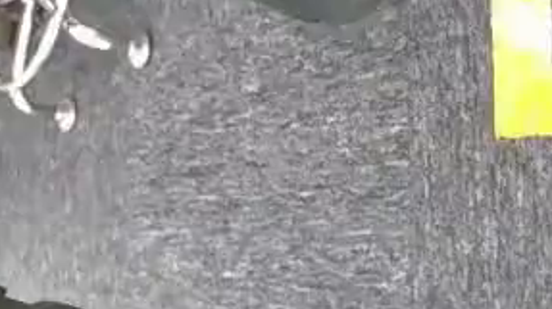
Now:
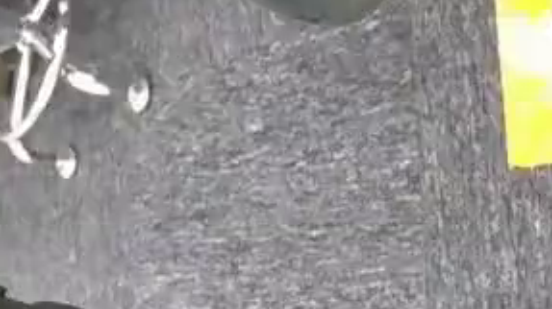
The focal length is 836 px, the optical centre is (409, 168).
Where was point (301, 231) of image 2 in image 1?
[291, 191]
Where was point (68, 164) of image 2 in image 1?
[67, 116]
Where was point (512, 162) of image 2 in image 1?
[499, 132]
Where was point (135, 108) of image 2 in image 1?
[135, 64]
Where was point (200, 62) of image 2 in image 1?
[201, 21]
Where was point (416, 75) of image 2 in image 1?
[410, 43]
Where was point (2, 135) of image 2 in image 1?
[4, 84]
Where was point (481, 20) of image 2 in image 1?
out of view
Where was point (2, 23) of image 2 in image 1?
out of view
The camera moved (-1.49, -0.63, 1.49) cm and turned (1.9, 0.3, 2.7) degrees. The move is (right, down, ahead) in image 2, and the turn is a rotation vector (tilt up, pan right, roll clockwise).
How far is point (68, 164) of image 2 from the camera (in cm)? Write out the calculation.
Same point in image 1: (67, 116)
Lens distortion: small
Without the rotation = (67, 116) rotated by (-1.9, -0.3, -2.7) degrees = (61, 160)
Disparity in x = 61 - 68 = -7 px, too small to triangulate
Estimated depth ~ 118.9 cm
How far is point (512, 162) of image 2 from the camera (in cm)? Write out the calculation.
Same point in image 1: (499, 132)
Lens distortion: small
Without the rotation = (499, 132) rotated by (-1.9, -0.3, -2.7) degrees = (493, 156)
Disparity in x = 493 - 512 = -19 px
Pixels from centre = 493 - 409 = 84 px
Depth = (focal length * move right - pixels from centre * move ahead) / disparity = (836 * (-1.49) - 84 * 1.49) / (-19) = (-1245.64 - 125.16) / (-19) = -1370.8 / (-19) = 72.1 cm
